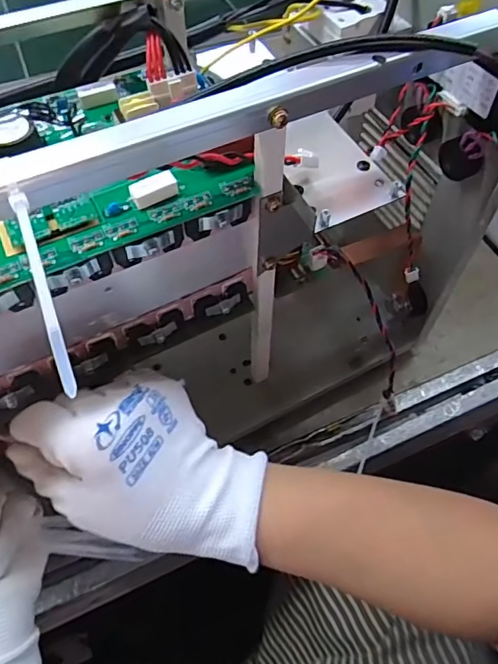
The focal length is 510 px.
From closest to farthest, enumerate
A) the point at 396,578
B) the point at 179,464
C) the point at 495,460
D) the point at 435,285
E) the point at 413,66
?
the point at 413,66 < the point at 179,464 < the point at 396,578 < the point at 435,285 < the point at 495,460

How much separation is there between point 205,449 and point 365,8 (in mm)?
295

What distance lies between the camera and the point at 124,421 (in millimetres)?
265

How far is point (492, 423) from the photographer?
87.3 centimetres

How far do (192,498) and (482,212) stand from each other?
0.260m

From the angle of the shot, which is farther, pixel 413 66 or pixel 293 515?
pixel 293 515

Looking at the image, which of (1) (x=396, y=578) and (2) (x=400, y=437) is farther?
(2) (x=400, y=437)

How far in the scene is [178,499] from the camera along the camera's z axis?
276mm

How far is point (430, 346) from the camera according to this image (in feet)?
1.653

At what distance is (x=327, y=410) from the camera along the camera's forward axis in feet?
1.558

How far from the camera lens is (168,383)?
30.3 cm

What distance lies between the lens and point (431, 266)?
0.421m

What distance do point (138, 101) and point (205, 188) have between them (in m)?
0.062

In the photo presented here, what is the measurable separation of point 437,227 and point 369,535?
0.229 meters

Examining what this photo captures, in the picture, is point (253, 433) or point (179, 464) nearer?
point (179, 464)

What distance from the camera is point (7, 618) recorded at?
309mm

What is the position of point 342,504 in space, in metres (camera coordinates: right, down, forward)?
(0.055, 0.099, 0.308)

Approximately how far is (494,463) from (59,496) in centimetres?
81.3

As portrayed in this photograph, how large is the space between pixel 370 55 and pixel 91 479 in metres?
0.246

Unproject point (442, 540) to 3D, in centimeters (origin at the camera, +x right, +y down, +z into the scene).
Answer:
(11.2, 12.0, 31.0)

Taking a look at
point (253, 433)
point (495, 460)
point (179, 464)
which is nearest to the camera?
point (179, 464)

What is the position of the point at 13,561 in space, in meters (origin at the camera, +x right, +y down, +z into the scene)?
(-0.140, 0.136, 0.321)

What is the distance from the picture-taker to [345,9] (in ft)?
1.034
